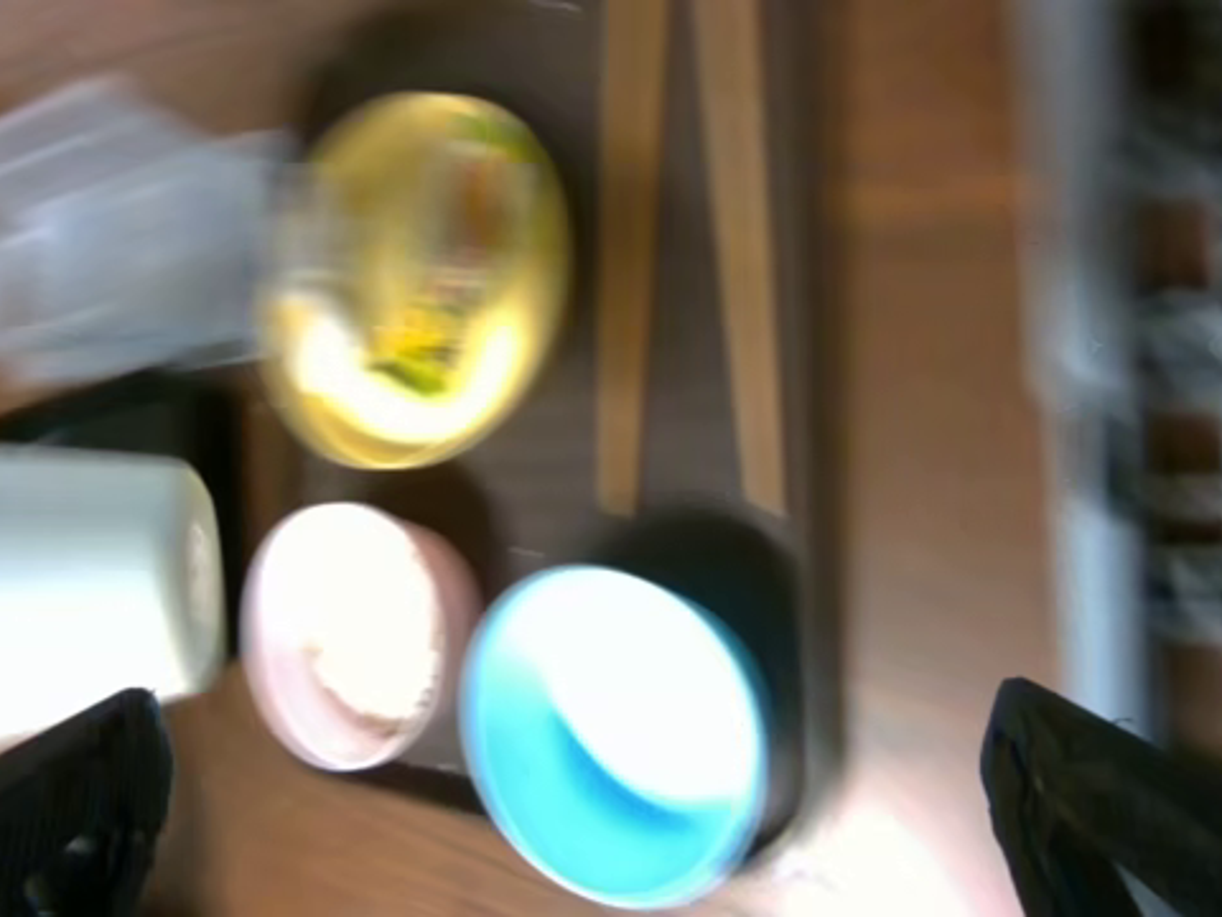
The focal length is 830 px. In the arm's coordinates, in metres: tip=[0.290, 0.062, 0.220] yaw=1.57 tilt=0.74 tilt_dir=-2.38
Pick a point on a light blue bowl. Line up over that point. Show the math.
Light blue bowl: at (632, 849)
Going straight down, the gripper lands at: (916, 602)
Gap right in the picture ≈ -0.102 m
Gap up in the picture ≈ -0.098 m
Picture right, in the arm's axes = (cos(yaw), sin(yaw)) = (cos(1.57), sin(1.57)) = (0.001, 1.000)
Picture up, in the arm's axes = (-sin(yaw), cos(yaw)) = (-1.000, 0.001)
Move = gap right × picture right + gap up × picture up = -0.102 × (0.001, 1.000) + (-0.098) × (-1.000, 0.001) = (0.098, -0.102) m
New position = tip + move = (0.290, 0.062) + (0.098, -0.102) = (0.388, -0.040) m
Distance to move = √(0.098² + (-0.102)²) = 0.141 m
Lined up already (within 0.02 m)? 0.141 ≥ 0.02, so no
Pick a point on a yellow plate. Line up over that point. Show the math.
Yellow plate: at (367, 421)
Going straight down, the gripper lands at: (916, 602)
Gap right in the picture ≈ -0.265 m
Gap up in the picture ≈ 0.080 m
Picture right, in the arm's axes = (cos(yaw), sin(yaw)) = (cos(1.57), sin(1.57)) = (0.001, 1.000)
Picture up, in the arm's axes = (-sin(yaw), cos(yaw)) = (-1.000, 0.001)
Move = gap right × picture right + gap up × picture up = -0.265 × (0.001, 1.000) + 0.080 × (-1.000, 0.001) = (-0.080, -0.265) m
New position = tip + move = (0.290, 0.062) + (-0.080, -0.265) = (0.210, -0.203) m
Distance to move = √((-0.080)² + (-0.265)²) = 0.277 m
Lined up already (within 0.02 m)? 0.277 ≥ 0.02, so no
